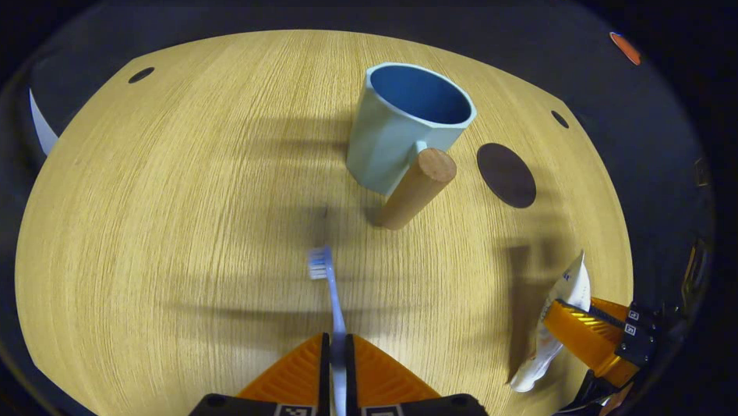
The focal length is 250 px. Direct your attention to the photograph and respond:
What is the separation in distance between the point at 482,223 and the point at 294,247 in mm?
192

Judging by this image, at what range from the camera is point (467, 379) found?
169 millimetres

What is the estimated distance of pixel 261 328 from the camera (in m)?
0.161

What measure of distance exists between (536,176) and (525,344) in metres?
0.258

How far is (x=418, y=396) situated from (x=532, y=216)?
0.953 feet

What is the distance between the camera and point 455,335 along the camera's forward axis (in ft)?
0.615

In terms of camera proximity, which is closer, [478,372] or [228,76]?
[478,372]

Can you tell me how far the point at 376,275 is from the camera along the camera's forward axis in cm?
20.1

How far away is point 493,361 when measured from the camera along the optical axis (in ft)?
0.601

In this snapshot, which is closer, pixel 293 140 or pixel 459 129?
pixel 459 129

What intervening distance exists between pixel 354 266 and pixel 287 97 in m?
0.241

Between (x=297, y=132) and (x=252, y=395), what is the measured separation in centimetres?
25.8

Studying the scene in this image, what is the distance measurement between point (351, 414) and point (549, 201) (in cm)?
37.2

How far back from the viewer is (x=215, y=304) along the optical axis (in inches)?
6.23

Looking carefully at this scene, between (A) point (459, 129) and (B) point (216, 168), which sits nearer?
(A) point (459, 129)

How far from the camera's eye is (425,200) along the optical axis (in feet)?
0.529

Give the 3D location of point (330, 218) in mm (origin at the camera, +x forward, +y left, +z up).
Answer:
(215, 33, -10)

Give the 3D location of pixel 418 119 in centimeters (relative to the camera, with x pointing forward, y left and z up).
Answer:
(14.5, -3.2, 6.3)

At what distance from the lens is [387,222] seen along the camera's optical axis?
210mm

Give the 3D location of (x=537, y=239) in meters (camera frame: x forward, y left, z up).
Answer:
(0.259, -0.213, -0.037)

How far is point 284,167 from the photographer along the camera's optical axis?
0.227 metres
